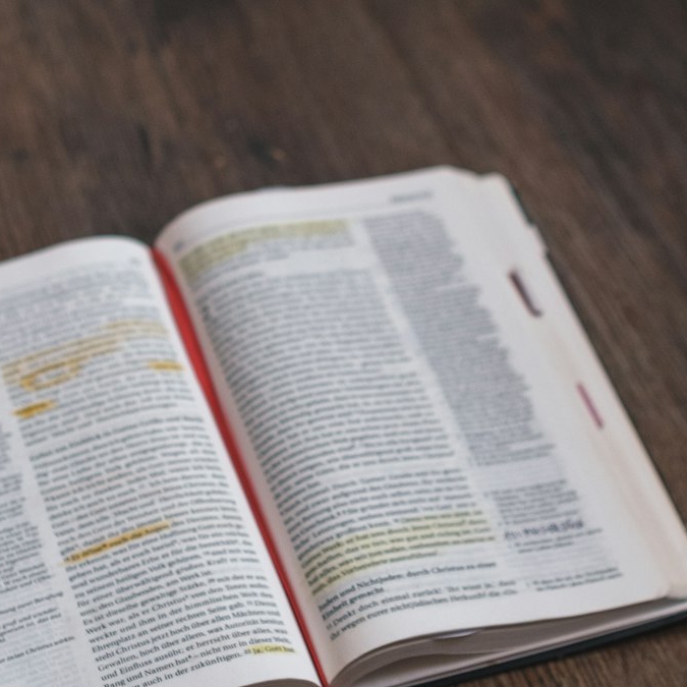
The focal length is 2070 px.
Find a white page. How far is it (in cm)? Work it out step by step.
Location: (411, 412)
Opposite edges: (247, 196), (563, 614)
Apparent size = √((563 − 247)² + (614 − 196)²) = 524 px
Actual size ≈ 18.2 cm
Distance = focal length × actual size / apparent size = 2070 × 18.2 / 524 = 71.9 cm
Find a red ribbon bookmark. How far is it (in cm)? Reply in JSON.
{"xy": [280, 569], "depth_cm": 68.1}
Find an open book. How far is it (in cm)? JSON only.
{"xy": [147, 467], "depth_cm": 69.0}
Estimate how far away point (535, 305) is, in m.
0.77
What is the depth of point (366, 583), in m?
0.67
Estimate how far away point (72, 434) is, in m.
0.70
